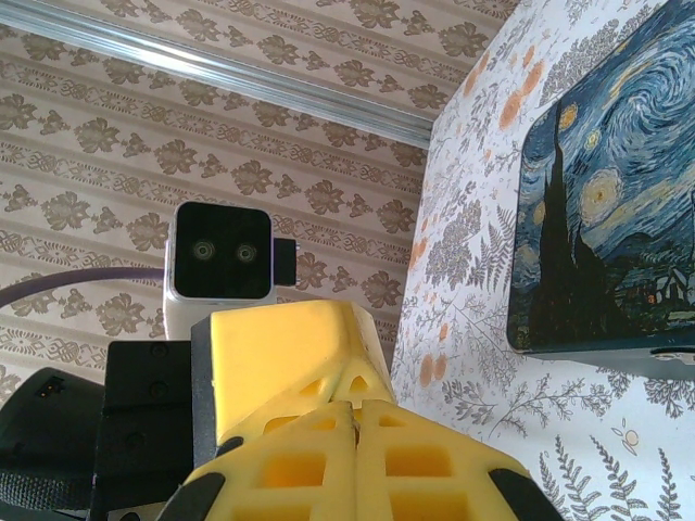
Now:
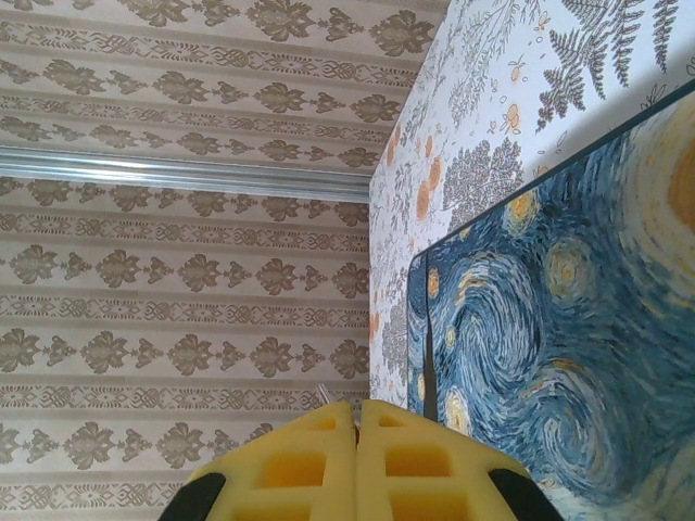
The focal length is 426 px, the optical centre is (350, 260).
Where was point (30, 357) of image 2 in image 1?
[79, 221]
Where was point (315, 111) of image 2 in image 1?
[403, 32]
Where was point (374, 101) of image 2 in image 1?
[463, 31]
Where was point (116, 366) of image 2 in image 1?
[158, 247]
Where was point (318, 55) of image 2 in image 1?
out of view
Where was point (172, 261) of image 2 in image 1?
[227, 161]
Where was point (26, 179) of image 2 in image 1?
[103, 55]
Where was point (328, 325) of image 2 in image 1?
[366, 253]
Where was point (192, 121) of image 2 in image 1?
[280, 21]
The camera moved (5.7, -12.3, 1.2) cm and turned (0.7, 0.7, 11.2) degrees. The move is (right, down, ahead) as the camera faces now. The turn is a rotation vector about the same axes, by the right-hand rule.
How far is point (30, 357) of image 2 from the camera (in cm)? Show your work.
Match in image 1: (79, 221)
Lens distortion: small
With the camera's turn undone = (79, 221) rotated by (-0.7, -0.7, -11.2) degrees = (70, 280)
Disparity in y = 280 - 357 = -77 px
Pixels from centre = 280 - 260 = 20 px
Depth = (focal length * move down - pixels from centre * move ahead) / disparity = (426 * (-12.3) - 20 * 1.2) / (-77) = (-5239.8 - 24) / (-77) = -5263.8 / (-77) = 68.4 cm
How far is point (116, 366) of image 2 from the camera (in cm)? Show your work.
Match in image 1: (158, 247)
Lens distortion: small
With the camera's turn undone = (158, 247) rotated by (-0.7, -0.7, -11.2) degrees = (153, 290)
Disparity in y = 290 - 366 = -76 px
Pixels from centre = 290 - 260 = 30 px
Depth = (focal length * move down - pixels from centre * move ahead) / disparity = (426 * (-12.3) - 30 * 1.2) / (-76) = (-5239.8 - 36) / (-76) = -5275.8 / (-76) = 69.4 cm
